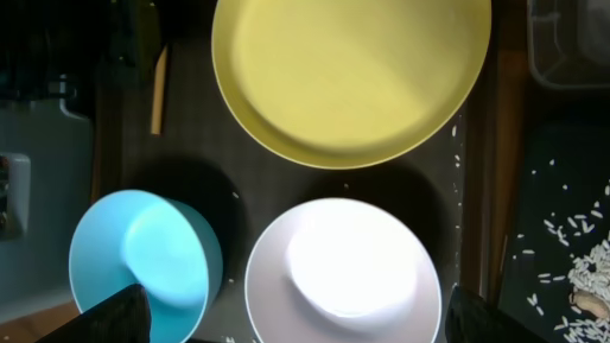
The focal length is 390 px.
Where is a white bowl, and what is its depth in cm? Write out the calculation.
Location: (350, 342)
Opposite edges: (246, 295), (439, 295)
Size in pixels = 439 - 246 = 193 px
Physical size: about 12.0 cm
Depth = focal length * physical size / size in pixels = 390 * 12.0 / 193 = 24.2 cm
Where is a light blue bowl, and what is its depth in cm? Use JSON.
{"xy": [139, 228], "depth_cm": 32.0}
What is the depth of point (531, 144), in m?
0.241
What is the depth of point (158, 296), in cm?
31.9
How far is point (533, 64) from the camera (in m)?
0.239
